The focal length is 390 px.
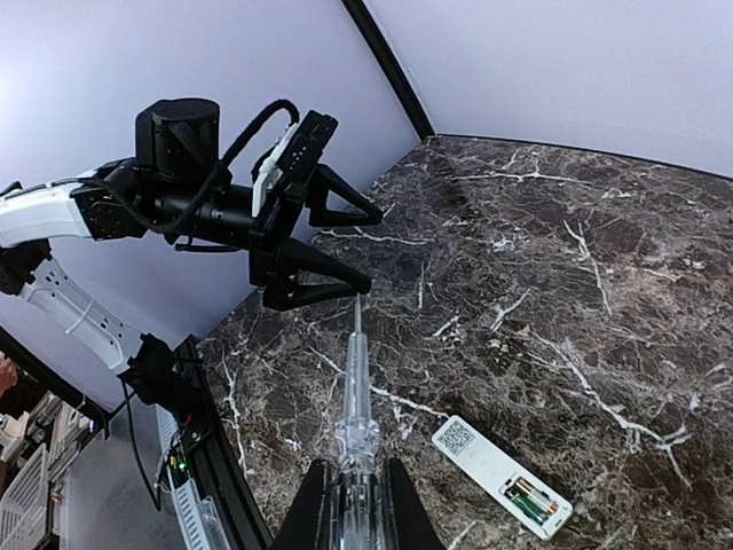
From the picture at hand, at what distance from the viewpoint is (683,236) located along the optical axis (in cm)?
35.0

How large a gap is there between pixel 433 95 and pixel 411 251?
1.416ft

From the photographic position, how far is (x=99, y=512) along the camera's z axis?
0.52 m

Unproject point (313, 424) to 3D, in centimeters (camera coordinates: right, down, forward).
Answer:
(-5.2, 18.2, 45.8)

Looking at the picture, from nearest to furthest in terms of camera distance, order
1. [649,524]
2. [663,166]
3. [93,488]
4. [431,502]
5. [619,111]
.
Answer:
[649,524] → [431,502] → [663,166] → [619,111] → [93,488]

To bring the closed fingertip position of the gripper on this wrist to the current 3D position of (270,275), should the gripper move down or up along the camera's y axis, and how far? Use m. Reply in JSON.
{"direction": "up", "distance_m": 0.052}

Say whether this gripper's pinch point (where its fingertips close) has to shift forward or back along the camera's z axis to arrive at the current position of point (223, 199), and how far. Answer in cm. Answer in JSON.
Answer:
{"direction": "forward", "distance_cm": 21.9}

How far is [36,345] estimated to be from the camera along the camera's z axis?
608 mm

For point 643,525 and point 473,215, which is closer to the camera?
point 643,525

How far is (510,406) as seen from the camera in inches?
13.72

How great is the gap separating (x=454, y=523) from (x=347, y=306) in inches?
13.93

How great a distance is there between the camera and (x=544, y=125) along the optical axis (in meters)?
0.62

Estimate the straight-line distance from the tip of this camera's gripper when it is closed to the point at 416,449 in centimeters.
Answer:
30.7

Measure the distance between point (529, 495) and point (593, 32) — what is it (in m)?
0.57

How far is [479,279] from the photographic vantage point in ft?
1.60

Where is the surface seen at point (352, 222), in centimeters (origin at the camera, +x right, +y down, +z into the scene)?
(-0.4, -5.3, 39.2)

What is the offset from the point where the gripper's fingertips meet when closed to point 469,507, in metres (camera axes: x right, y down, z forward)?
(0.100, 0.153, 0.205)

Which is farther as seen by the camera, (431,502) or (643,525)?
(431,502)

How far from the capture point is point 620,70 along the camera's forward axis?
0.42 meters

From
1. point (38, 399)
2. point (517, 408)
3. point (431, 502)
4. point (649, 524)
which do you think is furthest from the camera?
point (38, 399)

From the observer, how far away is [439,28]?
2.079ft

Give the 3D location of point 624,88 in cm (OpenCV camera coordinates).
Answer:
(39.2, -27.3, 43.5)

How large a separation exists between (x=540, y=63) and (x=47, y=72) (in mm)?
852

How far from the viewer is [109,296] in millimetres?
673

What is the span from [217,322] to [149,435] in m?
0.29

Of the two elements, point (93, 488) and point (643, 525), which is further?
point (93, 488)

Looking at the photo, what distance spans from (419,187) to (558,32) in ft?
1.25
